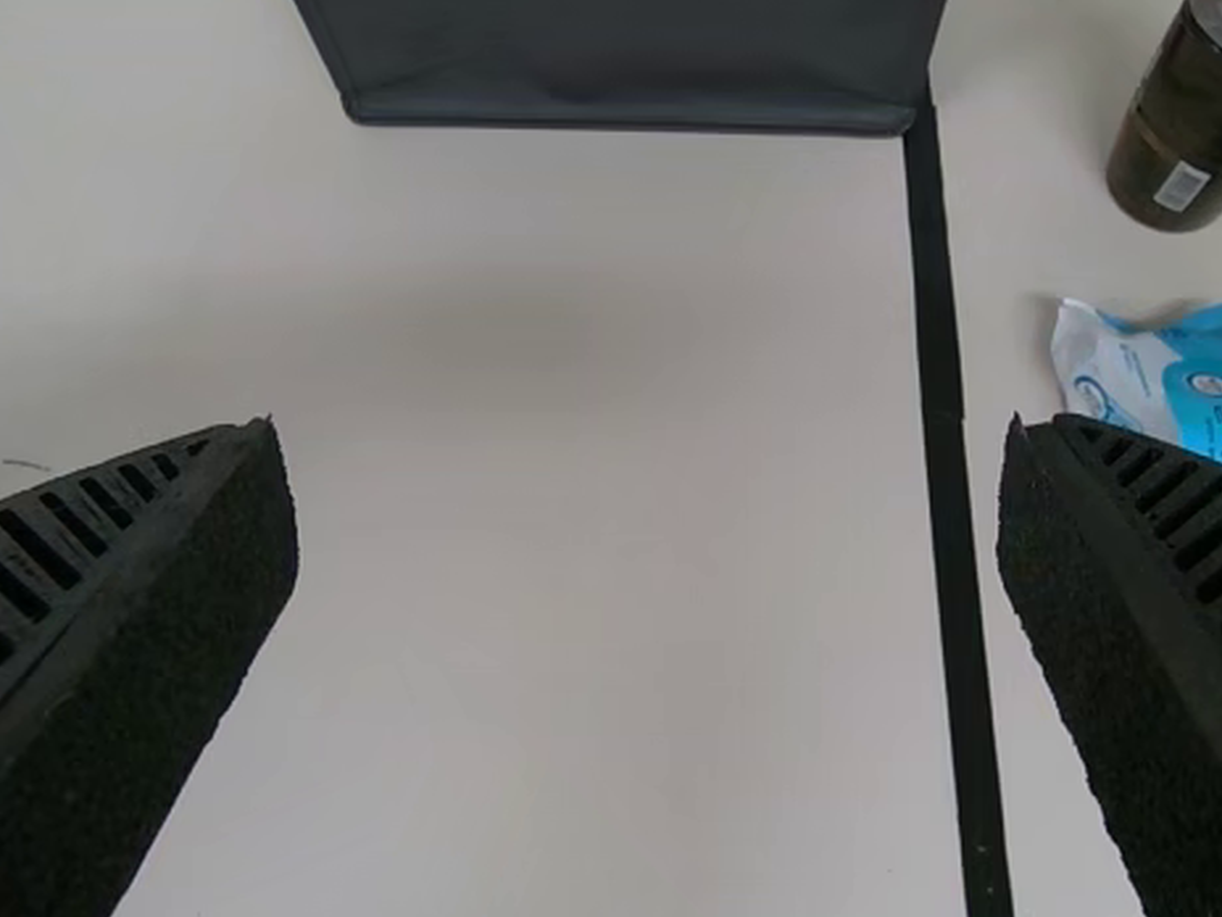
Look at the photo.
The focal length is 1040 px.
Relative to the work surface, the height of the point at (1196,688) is 35.8 centimeters.
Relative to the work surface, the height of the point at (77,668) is 35.6 centimeters.
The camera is 43.3 centimeters above the work surface.
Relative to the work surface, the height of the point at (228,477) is 33.9 centimeters.
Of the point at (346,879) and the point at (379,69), the point at (379,69) is higher.
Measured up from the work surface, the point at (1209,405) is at 6.5 centimeters.
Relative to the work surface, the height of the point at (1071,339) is 2.6 centimeters.
